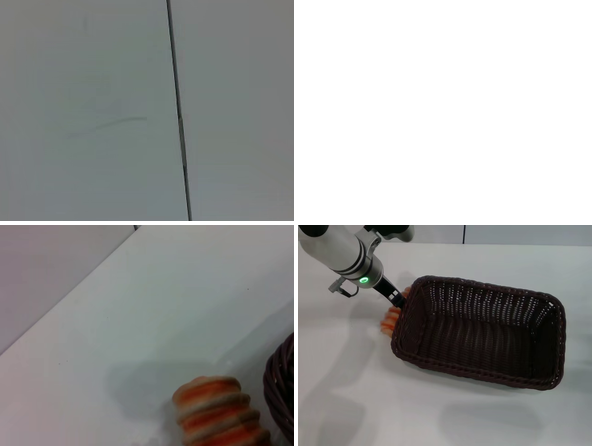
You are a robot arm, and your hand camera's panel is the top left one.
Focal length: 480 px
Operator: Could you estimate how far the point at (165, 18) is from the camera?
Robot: ~440 mm
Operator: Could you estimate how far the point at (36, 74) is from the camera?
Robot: ~423 mm
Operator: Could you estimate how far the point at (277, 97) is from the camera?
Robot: ~474 mm
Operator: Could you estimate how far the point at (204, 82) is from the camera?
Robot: ~456 mm
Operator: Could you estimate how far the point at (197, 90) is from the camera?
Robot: ~455 mm
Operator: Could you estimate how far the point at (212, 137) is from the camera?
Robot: ~464 mm
